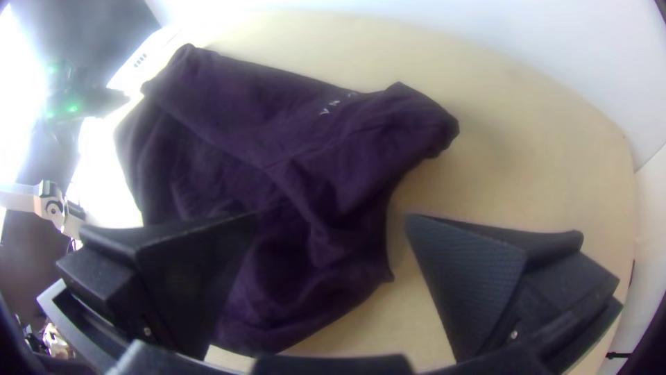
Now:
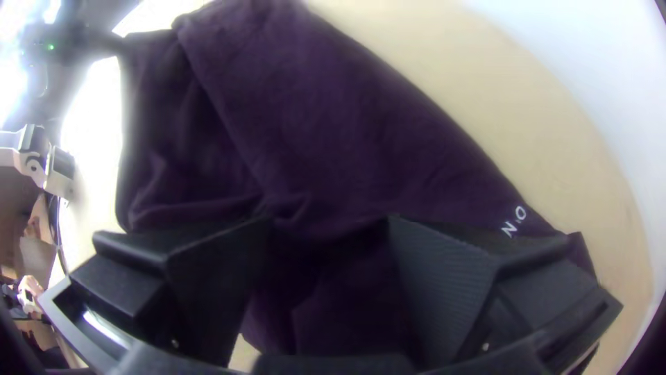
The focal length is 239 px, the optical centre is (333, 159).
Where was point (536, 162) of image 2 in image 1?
[374, 73]
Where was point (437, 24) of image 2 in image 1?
[298, 32]
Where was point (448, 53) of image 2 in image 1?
[304, 45]
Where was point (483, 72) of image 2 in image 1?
[328, 44]
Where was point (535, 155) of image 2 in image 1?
[373, 69]
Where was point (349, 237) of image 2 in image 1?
[246, 137]
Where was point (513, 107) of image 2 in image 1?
[351, 53]
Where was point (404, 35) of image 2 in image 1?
[277, 47]
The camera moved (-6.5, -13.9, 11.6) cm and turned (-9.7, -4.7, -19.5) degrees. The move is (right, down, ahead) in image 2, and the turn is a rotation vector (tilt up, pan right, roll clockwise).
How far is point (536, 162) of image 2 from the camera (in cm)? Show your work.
Same point in image 1: (374, 73)
Lens distortion: too large to triangulate
Estimated depth ≈ 16.1 cm
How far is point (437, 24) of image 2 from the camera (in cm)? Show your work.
Same point in image 1: (298, 32)
Lens distortion: too large to triangulate
Estimated depth ≈ 23.1 cm
